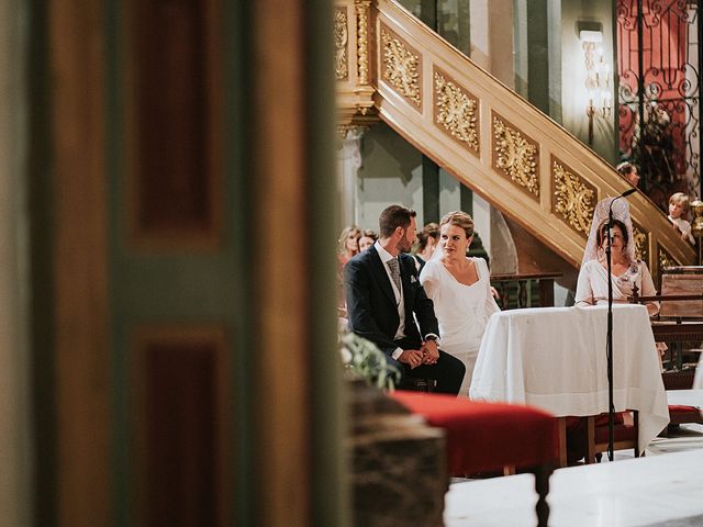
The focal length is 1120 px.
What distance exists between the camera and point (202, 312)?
1839mm

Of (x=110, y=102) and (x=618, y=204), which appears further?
(x=618, y=204)

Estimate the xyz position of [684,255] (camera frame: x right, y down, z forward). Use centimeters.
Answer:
(311, -8, 1041)

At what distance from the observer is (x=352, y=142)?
11.6 m

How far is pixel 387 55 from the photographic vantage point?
10641 mm

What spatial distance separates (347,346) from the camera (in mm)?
3082

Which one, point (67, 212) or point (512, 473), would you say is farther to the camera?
point (512, 473)

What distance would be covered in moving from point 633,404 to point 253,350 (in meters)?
5.10

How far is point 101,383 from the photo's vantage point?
179 centimetres

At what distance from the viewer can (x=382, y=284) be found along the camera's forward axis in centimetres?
664

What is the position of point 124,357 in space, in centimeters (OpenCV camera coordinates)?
(-37, 15, 181)

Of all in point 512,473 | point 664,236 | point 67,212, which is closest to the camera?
point 67,212

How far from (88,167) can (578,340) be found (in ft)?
15.7

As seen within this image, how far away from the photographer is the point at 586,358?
20.6ft

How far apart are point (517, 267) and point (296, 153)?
9.31m

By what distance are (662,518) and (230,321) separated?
2.95m

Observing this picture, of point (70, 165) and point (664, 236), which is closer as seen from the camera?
point (70, 165)

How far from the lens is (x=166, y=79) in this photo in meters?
1.86

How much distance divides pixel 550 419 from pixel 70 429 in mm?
1860

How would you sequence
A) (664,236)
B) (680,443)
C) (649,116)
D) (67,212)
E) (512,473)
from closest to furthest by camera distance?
1. (67,212)
2. (512,473)
3. (680,443)
4. (664,236)
5. (649,116)

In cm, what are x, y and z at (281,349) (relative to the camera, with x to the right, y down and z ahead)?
(-12, 14, 187)

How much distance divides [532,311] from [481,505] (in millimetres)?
1915

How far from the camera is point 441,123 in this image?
34.7ft
